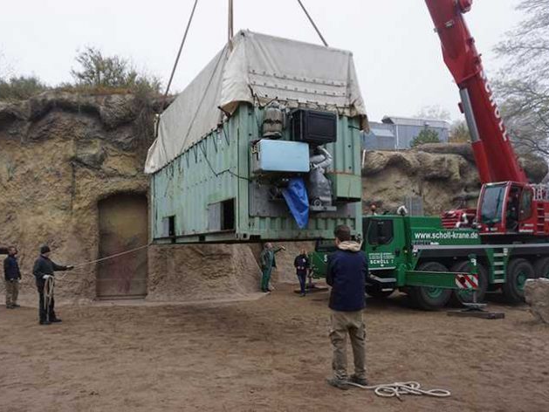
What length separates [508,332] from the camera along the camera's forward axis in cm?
894

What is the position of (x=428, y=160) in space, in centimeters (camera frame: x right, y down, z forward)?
(676, -202, 2192)

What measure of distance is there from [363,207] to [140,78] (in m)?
10.3

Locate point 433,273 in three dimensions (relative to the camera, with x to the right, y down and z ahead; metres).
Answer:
(3.47, 1.48, 10.90)

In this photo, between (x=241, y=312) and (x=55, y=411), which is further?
(x=241, y=312)

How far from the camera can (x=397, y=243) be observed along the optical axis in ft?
38.5

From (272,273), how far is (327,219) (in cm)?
978

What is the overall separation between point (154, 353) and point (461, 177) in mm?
18938

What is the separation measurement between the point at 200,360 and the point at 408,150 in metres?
18.0

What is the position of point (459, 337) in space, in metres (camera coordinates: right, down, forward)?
(3.14, 2.23, 8.46)

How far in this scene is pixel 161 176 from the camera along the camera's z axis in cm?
1161

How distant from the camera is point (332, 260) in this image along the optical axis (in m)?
5.66

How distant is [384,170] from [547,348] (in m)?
14.5

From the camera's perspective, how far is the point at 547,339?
828cm

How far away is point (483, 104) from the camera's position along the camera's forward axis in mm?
13121

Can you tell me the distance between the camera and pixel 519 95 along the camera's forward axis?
24.5 m

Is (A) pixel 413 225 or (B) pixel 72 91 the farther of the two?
(B) pixel 72 91

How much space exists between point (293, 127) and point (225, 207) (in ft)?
5.45

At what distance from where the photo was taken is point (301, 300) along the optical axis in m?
13.6

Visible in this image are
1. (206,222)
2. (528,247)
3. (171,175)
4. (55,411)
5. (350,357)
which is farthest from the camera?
(528,247)

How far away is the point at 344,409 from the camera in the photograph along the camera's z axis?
4751 millimetres

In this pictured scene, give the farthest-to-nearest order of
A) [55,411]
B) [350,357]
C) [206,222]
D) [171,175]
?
[171,175] > [206,222] > [350,357] > [55,411]
